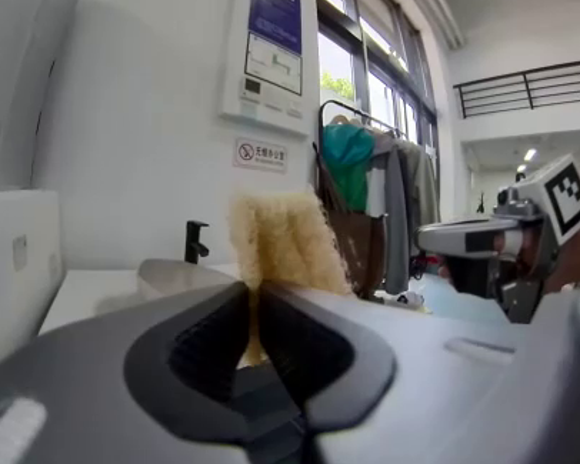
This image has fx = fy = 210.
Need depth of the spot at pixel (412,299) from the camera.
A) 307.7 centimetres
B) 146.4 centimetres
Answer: B) 146.4 centimetres
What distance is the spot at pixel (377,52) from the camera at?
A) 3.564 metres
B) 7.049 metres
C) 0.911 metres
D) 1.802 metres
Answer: D) 1.802 metres
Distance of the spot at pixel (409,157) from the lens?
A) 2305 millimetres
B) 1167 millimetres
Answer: B) 1167 millimetres
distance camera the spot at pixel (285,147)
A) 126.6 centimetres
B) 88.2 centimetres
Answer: B) 88.2 centimetres
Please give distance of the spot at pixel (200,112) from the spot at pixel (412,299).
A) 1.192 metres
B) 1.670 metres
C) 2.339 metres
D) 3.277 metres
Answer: B) 1.670 metres
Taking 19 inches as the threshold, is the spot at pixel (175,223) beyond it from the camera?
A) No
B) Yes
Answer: B) Yes
